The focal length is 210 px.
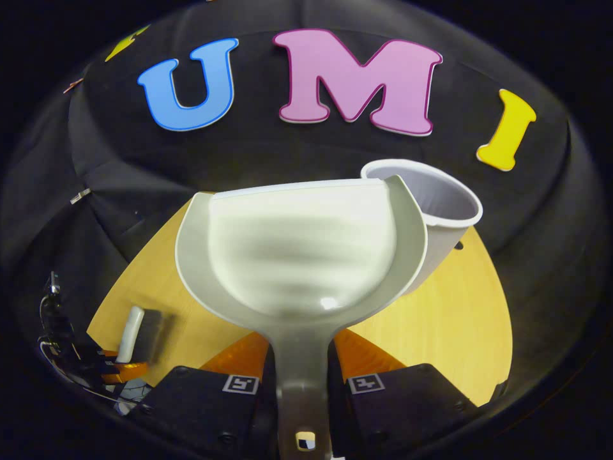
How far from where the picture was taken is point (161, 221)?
1.487ft

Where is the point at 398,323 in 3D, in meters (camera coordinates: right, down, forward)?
(0.142, 0.160, 0.258)

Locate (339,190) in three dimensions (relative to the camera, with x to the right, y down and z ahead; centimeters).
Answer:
(2.9, -3.9, 17.2)

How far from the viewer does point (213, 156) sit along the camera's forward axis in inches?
13.68

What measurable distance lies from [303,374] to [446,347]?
10.98 inches

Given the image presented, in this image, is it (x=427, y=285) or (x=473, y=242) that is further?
(x=473, y=242)

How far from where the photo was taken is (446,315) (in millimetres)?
254

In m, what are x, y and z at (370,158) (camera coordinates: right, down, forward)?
(0.108, -0.137, 0.315)

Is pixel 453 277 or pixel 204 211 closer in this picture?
pixel 204 211

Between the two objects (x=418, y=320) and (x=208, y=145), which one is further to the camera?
(x=208, y=145)

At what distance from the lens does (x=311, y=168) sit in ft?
1.158

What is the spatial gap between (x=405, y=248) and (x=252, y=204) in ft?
0.443

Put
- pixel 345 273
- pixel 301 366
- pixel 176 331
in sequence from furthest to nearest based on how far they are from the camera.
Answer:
pixel 176 331 → pixel 345 273 → pixel 301 366

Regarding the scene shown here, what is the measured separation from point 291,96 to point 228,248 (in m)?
0.261

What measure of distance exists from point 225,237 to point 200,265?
0.037m

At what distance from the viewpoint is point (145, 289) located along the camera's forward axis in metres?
0.290

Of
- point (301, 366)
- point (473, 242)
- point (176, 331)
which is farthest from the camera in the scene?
point (473, 242)

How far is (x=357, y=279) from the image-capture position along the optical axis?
0.150m

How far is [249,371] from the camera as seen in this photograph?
0.073 m

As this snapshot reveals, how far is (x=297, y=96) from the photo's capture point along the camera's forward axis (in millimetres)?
243

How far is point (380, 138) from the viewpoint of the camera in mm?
280

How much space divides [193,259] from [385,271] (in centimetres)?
15.4

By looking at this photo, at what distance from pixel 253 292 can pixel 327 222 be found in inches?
3.47
